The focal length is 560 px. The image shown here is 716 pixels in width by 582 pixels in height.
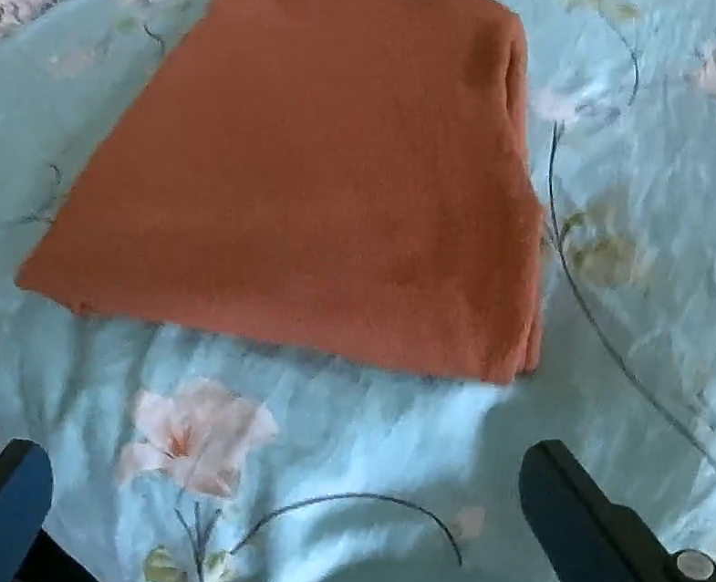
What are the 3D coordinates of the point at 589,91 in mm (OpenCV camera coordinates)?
(158, -130, 334)

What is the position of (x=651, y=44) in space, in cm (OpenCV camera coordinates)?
(23.3, -18.6, 35.8)

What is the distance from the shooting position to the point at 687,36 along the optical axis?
1.158ft

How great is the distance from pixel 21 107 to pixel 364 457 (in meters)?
0.412

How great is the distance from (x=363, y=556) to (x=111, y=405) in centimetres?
12.6

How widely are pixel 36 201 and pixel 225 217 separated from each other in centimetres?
16.9

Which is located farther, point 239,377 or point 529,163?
point 529,163

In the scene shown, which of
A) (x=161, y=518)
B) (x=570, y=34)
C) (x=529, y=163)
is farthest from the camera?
(x=570, y=34)

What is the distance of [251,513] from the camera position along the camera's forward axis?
19.9cm

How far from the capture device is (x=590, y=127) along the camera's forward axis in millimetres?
310

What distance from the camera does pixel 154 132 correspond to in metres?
0.280

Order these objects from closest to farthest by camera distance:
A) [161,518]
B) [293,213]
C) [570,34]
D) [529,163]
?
1. [161,518]
2. [293,213]
3. [529,163]
4. [570,34]

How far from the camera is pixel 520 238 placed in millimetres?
211

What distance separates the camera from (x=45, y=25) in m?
0.490

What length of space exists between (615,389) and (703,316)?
5.6 centimetres

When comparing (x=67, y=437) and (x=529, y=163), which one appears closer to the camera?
(x=67, y=437)

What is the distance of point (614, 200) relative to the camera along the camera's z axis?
0.270 metres

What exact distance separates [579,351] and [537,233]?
0.054m

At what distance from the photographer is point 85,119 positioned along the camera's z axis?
0.366 meters

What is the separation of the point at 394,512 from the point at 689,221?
0.658ft

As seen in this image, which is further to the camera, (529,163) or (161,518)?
(529,163)

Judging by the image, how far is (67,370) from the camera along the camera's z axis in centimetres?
23.8

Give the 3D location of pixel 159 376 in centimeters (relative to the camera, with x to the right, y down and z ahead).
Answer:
(-8.5, 3.7, 22.9)
